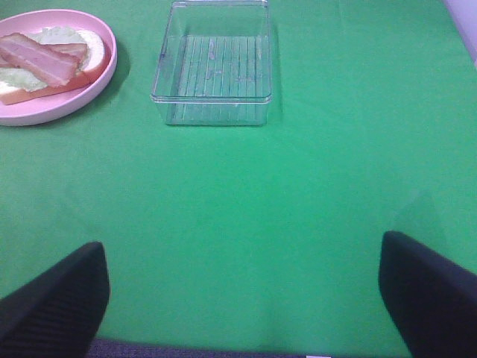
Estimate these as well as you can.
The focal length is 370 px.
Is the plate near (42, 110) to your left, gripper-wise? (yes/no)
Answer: Yes
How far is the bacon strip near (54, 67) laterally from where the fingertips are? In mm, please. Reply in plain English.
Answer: The sideways correction needed to align the end effector with the bacon strip near (54, 67) is 219mm to the left.
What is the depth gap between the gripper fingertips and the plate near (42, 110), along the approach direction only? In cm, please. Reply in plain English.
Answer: The fingertips would draw level with the plate near (42, 110) after a forward move of 32.4cm.
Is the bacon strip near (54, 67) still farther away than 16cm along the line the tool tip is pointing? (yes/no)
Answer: Yes
